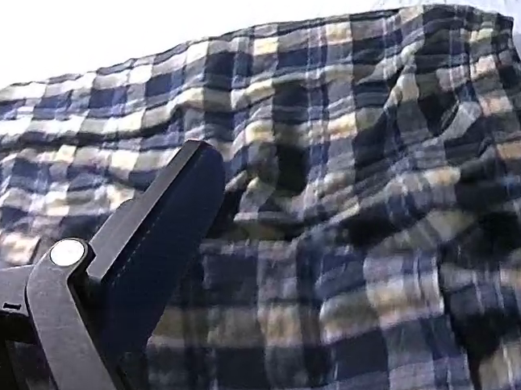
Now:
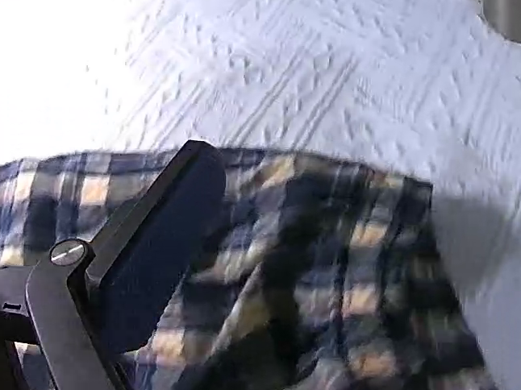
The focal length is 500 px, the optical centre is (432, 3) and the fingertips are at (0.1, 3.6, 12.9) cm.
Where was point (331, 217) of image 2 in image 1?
[456, 27]
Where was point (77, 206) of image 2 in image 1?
[251, 58]
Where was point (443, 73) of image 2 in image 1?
out of view
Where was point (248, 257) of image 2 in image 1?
[402, 58]
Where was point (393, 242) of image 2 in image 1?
[499, 35]
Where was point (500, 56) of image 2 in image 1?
out of view
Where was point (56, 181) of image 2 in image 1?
[230, 44]
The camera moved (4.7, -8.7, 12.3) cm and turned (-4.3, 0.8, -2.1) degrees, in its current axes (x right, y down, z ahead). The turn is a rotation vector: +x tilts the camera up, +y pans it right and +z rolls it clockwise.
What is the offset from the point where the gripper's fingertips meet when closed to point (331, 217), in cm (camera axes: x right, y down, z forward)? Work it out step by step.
Same point in image 1: (456, 27)
Lens distortion: too large to triangulate
Estimated depth ≈ 17.1 cm
Right of the camera ≈ -3.7 cm
Down from the camera ≈ 8.0 cm
From the fingertips = (right, down, depth) − fingertips = (-3.7, 8.0, 17.1) − (0.1, 3.6, 12.9) = (-3.8, 4.4, 4.2) cm
Between the fingers? no
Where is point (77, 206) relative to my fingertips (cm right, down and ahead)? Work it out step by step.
Same point in image 1: (251, 58)
Lens distortion: too large to triangulate
Estimated depth ≈ 17.3 cm
Right of the camera ≈ -16.4 cm
Down from the camera ≈ 9.4 cm
From the fingertips = (right, down, depth) − fingertips = (-16.4, 9.4, 17.3) − (0.1, 3.6, 12.9) = (-16.5, 5.8, 4.4) cm
Between the fingers? no
